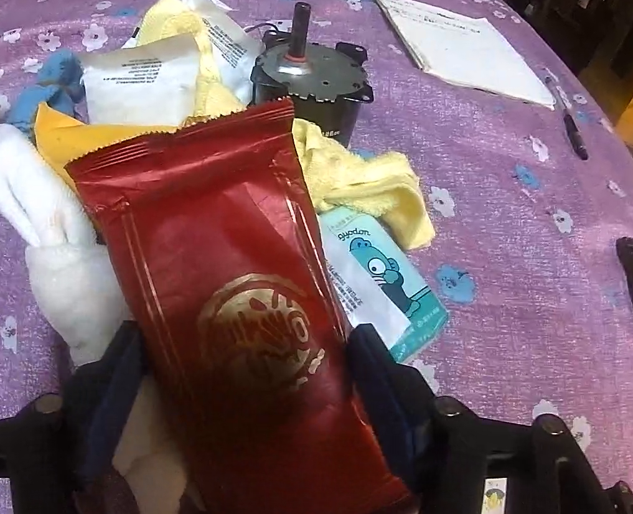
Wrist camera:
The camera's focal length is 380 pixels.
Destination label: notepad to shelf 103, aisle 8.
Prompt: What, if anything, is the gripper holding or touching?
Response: The gripper is holding a shiny red packet with a gold emblem.

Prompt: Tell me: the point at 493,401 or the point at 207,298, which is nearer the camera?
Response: The point at 207,298.

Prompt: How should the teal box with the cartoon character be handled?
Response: Grip gently to avoid crushing it.

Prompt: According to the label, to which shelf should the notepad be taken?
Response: The notepad should be taken to shelf 103.

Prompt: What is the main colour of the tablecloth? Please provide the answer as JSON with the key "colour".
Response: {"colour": "purple"}

